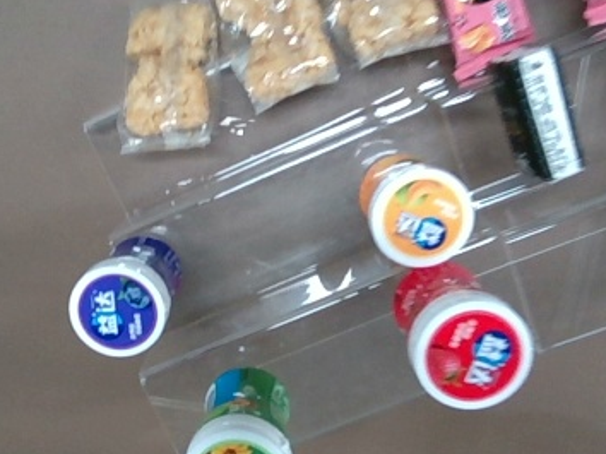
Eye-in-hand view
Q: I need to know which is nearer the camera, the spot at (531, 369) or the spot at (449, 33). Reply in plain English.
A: the spot at (449, 33)
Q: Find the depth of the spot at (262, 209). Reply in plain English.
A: Around 52.9 cm.
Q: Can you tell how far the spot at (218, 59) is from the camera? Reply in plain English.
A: I'd say 48.7 cm.
